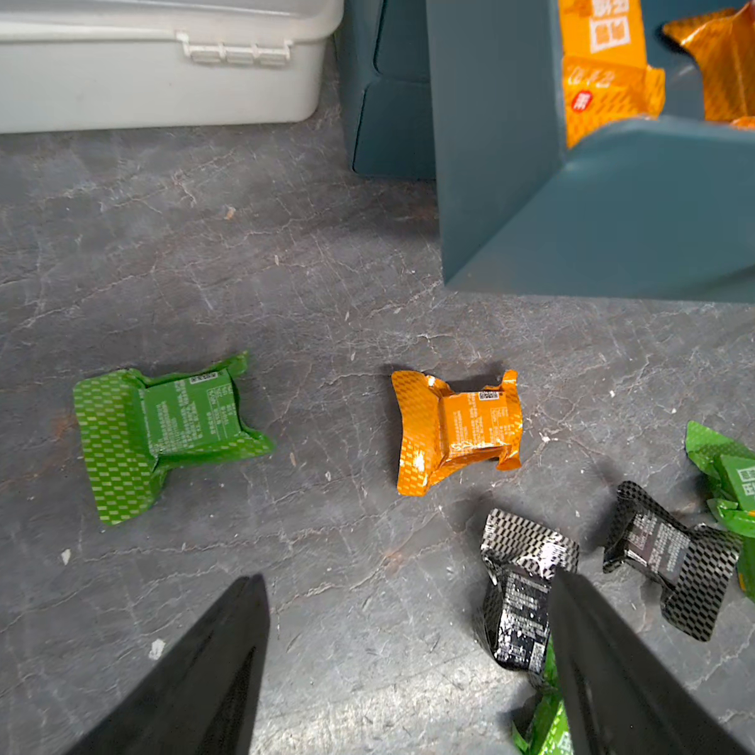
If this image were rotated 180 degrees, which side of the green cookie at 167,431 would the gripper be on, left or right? Left
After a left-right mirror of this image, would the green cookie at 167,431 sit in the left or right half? Right
